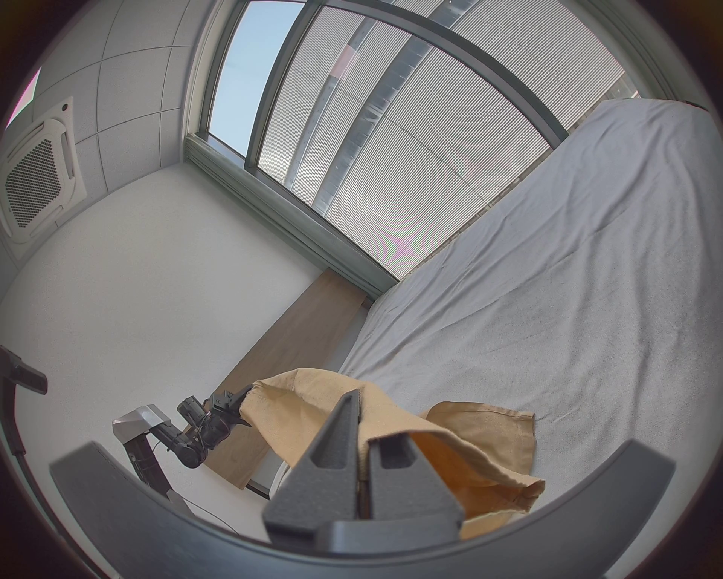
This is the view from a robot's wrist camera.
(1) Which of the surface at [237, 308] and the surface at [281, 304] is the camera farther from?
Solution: surface at [281, 304]
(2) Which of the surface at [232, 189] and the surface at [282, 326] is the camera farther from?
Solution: surface at [232, 189]
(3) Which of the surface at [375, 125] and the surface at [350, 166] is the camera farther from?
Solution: surface at [350, 166]
